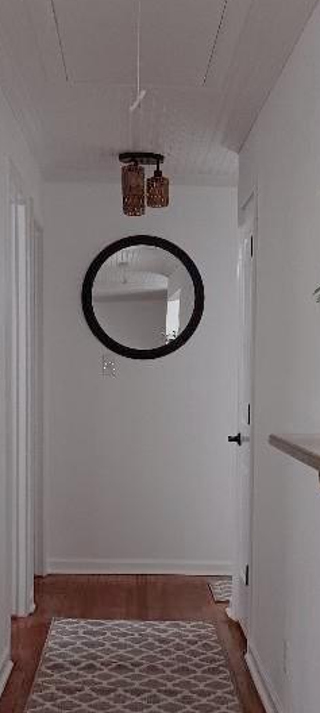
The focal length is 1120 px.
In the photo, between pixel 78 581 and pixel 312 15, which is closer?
pixel 312 15

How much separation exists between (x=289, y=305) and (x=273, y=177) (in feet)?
2.37

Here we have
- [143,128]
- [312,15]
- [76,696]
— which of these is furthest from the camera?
[143,128]

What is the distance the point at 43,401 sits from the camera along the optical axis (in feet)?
21.5

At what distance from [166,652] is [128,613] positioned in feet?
2.70

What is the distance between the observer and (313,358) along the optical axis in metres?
3.20

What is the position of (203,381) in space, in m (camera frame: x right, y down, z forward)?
(0.26, 0.15, 6.63)

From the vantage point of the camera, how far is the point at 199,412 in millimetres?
6632

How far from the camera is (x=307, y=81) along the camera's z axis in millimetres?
3426

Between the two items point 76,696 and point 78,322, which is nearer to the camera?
point 76,696

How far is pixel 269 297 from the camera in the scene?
4.30 m

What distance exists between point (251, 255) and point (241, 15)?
156cm

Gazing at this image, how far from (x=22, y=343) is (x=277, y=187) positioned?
5.78 ft

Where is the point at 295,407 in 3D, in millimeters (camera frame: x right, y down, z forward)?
(430, 162, 3546)

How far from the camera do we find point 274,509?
3.97 metres

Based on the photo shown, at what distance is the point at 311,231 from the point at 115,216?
11.1 feet

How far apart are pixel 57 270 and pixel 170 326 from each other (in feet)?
2.41

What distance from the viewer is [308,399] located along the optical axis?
3.27m

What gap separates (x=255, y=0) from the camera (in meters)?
3.36

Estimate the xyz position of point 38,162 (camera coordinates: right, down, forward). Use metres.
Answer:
(-0.64, -1.02, 6.03)

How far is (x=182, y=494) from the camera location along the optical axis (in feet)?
21.7

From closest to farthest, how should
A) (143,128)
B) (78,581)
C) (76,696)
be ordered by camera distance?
(76,696) < (143,128) < (78,581)

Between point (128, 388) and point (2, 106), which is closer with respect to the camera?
point (2, 106)
